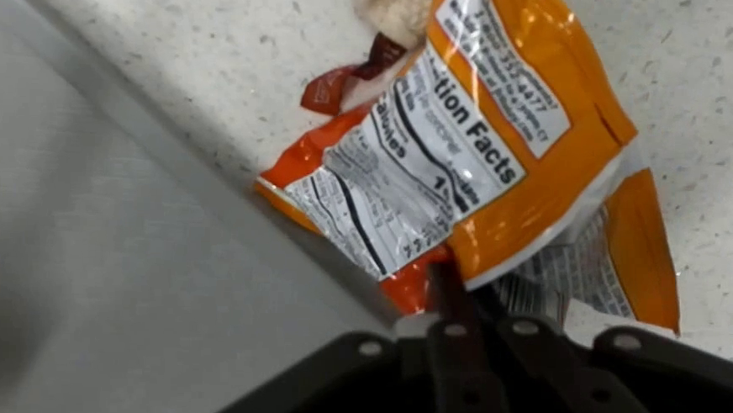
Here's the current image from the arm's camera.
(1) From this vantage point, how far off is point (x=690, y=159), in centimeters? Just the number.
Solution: 20.2
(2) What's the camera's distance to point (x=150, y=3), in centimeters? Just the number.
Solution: 18.6
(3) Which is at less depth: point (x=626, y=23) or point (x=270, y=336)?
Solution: point (x=626, y=23)
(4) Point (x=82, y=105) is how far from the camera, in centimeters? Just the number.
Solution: 20.0
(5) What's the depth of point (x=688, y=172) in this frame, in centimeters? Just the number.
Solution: 20.4
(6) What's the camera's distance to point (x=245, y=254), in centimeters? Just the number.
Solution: 22.6
